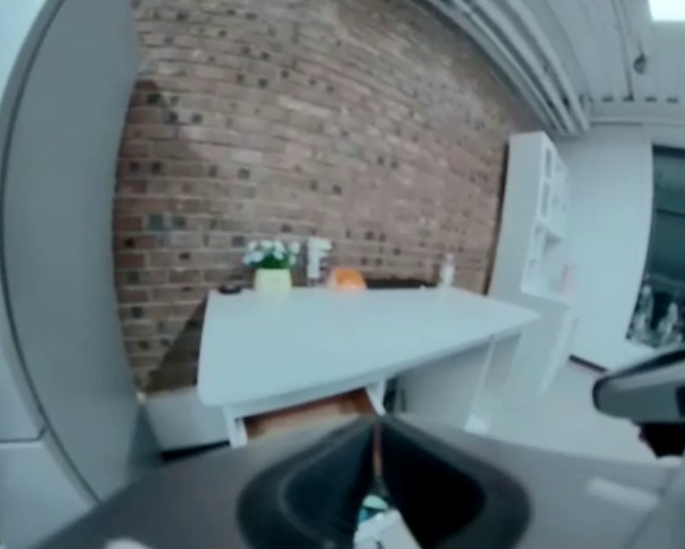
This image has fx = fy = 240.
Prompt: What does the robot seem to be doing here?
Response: It seems to be working around a white desk with an open drawer, but the exact task isn't clear.

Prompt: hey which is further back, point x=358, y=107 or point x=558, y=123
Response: point x=558, y=123

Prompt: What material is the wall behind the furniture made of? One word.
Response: Brick

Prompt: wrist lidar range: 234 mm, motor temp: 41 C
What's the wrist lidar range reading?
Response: 234 mm

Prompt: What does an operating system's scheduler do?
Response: It decides which process or thread gets to run on the CPU and when.

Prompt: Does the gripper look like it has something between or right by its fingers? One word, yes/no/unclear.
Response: Unclear

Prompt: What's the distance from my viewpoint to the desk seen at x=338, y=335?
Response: It's 0.490 meters away.

